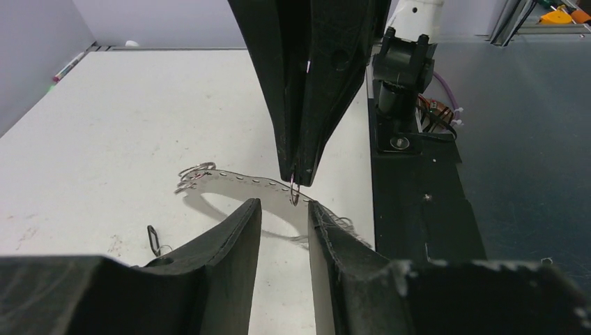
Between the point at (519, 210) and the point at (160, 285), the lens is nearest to the point at (160, 285).
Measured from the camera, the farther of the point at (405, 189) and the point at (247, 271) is the point at (405, 189).
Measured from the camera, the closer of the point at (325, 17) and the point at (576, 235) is the point at (325, 17).
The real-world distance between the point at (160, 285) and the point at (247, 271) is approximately 2.7 inches.
